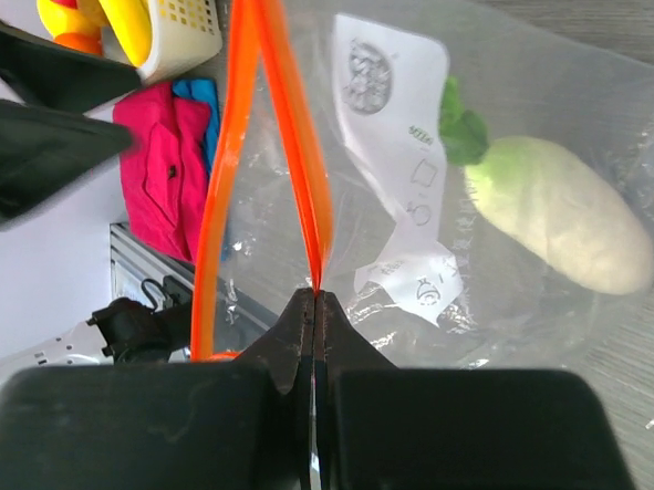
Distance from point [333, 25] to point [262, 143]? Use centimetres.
15
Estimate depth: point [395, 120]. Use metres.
0.37
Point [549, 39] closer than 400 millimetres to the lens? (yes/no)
yes
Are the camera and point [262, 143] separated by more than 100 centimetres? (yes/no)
no
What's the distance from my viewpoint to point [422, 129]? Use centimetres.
35
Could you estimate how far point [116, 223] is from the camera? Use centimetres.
82
